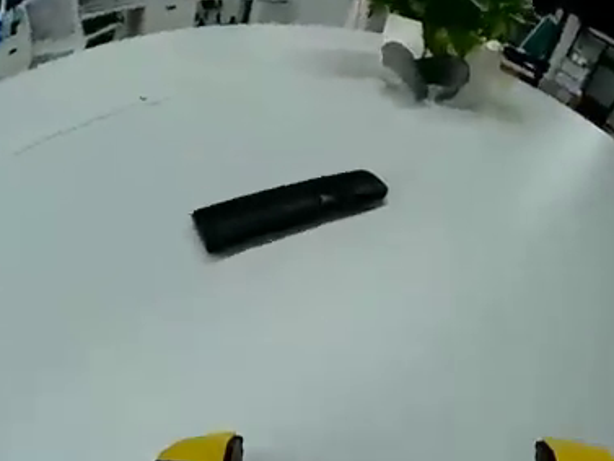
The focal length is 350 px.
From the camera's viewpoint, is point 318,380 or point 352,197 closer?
point 318,380

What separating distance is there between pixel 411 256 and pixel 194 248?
0.489 feet

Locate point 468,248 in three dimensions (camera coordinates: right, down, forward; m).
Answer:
(0.127, 0.013, 0.251)

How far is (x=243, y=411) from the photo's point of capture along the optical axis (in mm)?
144

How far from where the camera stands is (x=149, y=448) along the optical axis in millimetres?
123

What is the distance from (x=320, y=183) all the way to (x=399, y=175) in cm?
9.8

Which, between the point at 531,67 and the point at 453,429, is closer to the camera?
the point at 453,429

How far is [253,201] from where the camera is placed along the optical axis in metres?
0.24

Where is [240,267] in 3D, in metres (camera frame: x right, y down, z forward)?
(-0.042, 0.022, 0.210)

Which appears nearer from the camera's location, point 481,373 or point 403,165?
point 481,373

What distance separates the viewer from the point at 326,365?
166mm

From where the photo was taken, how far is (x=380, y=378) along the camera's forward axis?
0.16 m

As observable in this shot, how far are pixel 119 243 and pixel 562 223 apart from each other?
425 millimetres

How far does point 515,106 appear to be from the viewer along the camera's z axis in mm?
699

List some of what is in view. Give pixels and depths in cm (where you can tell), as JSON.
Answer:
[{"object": "black remote control", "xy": [289, 210], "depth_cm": 23.6}, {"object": "white table", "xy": [52, 290]}]

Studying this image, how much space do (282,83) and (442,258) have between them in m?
0.37

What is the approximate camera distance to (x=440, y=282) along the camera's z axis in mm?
219

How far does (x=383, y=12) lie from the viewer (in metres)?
0.57
